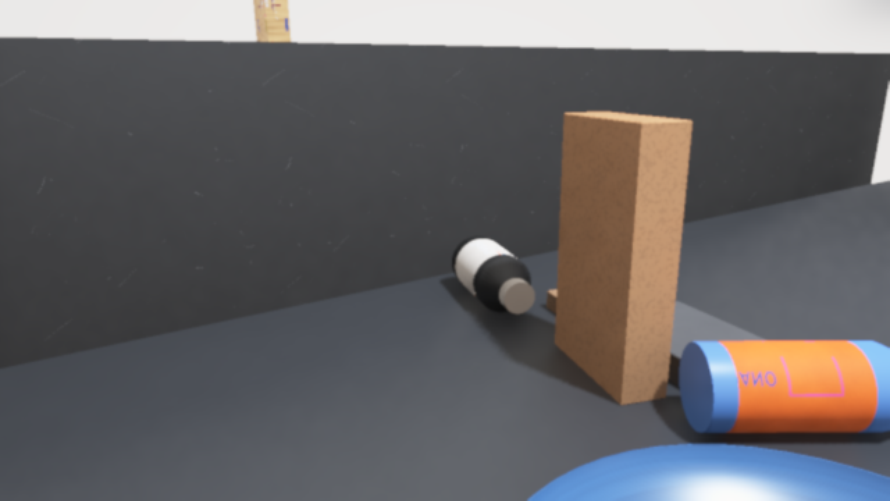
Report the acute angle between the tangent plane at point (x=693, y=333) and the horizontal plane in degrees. around 0°
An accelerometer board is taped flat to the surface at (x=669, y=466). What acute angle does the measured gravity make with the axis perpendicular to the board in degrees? around 45°
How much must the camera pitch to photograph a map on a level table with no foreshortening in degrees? around 74°
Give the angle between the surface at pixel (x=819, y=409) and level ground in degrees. around 88°
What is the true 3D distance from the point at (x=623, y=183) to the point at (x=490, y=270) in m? around 0.203 m
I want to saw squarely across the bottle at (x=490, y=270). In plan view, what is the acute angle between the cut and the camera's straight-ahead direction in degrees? around 74°
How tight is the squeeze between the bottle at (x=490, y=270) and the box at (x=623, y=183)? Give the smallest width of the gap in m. around 0.045 m
